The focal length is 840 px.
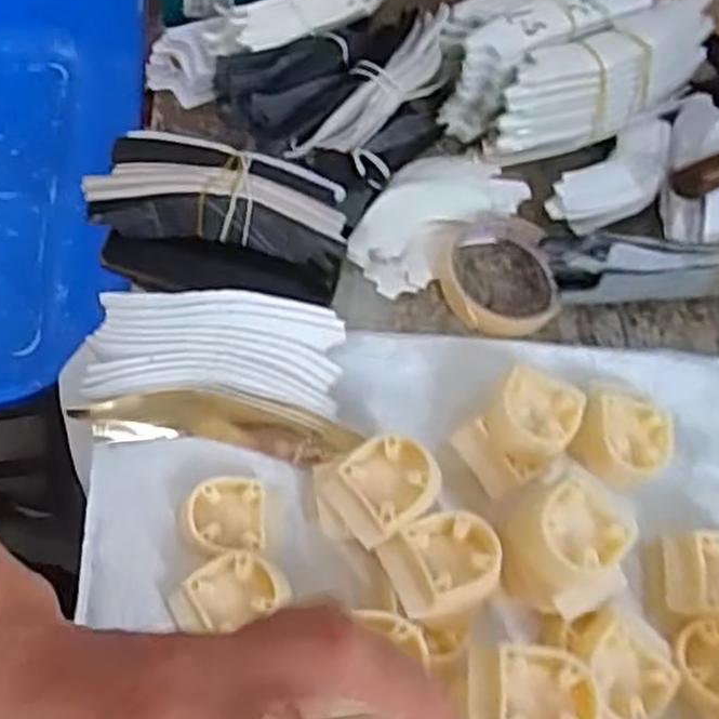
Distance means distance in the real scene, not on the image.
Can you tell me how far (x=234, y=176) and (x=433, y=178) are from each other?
166 millimetres

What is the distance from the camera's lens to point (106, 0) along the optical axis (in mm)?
907

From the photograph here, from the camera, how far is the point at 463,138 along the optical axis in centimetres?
67.2

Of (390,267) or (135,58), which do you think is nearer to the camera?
(390,267)

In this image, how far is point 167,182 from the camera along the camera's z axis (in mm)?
548

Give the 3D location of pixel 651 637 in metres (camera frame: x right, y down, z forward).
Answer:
(0.160, 0.155, 0.522)

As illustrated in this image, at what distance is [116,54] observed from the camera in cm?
93.2

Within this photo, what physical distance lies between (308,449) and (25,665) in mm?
301

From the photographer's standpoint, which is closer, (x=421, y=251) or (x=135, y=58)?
(x=421, y=251)

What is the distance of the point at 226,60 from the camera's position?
0.591 metres

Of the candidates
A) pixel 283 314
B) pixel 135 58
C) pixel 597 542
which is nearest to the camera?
pixel 597 542

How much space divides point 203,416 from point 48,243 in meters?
0.428

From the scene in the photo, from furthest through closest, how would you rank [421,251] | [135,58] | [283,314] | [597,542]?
[135,58]
[421,251]
[283,314]
[597,542]

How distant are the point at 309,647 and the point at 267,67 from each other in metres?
0.467

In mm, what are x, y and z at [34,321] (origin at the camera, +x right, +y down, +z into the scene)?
(-332, -38, 818)

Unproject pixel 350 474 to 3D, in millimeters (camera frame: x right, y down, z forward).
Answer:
(-7, 65, 496)

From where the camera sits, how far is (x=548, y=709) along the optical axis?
0.448 m

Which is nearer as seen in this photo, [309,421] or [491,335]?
[309,421]

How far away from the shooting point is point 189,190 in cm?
54.4

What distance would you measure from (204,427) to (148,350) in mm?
60

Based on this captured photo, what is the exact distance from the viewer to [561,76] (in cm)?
61.4

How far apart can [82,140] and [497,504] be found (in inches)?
24.44

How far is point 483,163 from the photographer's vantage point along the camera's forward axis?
0.661 metres
